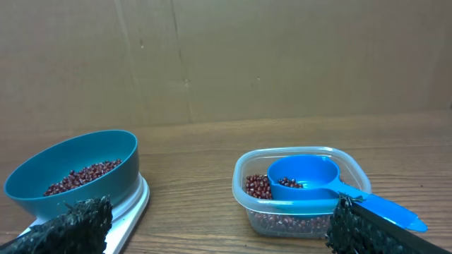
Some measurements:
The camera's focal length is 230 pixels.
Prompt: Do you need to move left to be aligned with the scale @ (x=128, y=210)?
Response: yep

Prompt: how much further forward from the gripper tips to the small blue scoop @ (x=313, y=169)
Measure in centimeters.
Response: about 20 centimeters

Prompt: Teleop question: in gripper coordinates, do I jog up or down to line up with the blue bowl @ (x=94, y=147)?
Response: down

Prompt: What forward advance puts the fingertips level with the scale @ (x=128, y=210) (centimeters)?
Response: about 18 centimeters

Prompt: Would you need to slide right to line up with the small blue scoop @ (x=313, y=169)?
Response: yep

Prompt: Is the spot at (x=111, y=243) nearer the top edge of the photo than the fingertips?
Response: nope

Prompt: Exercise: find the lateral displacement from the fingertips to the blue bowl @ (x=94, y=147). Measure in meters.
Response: left by 0.23 meters

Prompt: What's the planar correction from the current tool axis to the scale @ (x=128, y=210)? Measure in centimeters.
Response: left by 14 centimeters, down by 18 centimeters

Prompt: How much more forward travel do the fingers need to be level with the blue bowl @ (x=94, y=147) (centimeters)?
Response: about 28 centimeters

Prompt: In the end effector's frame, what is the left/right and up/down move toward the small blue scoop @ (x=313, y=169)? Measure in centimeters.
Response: right by 12 centimeters, down by 12 centimeters

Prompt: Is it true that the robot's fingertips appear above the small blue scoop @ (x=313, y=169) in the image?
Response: nope

